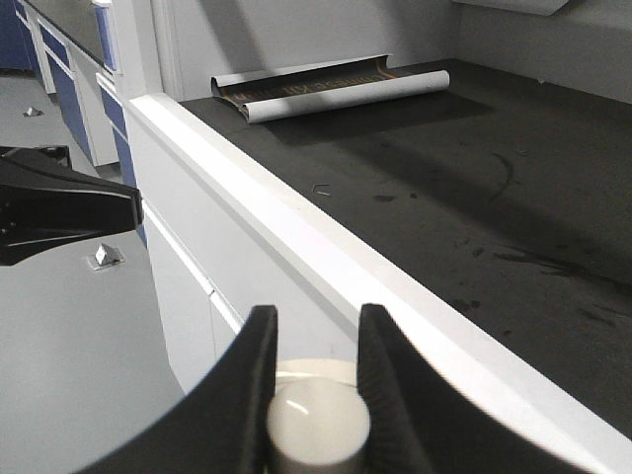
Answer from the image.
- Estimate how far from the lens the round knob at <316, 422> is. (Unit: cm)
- About 7.8cm.
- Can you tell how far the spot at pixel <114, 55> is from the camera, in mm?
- About 766mm.
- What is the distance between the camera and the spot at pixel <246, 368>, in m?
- About 0.087m.
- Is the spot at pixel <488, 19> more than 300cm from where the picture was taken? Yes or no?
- No.
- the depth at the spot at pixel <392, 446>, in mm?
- About 64mm.
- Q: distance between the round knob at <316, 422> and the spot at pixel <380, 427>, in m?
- About 0.013m.
